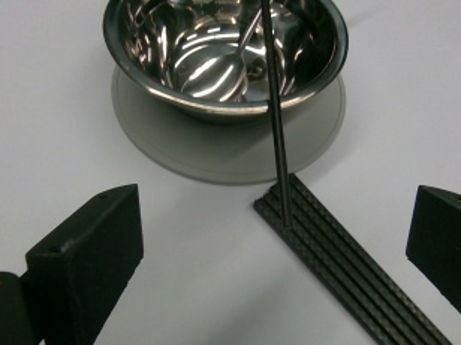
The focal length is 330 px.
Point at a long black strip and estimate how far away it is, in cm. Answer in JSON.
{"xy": [318, 239], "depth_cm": 17.7}
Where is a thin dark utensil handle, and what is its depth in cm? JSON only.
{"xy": [271, 63], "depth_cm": 16.0}
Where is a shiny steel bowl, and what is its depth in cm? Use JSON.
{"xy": [154, 29], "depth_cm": 20.8}
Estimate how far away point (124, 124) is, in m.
0.199
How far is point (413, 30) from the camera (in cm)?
28.0
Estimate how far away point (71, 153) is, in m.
0.191
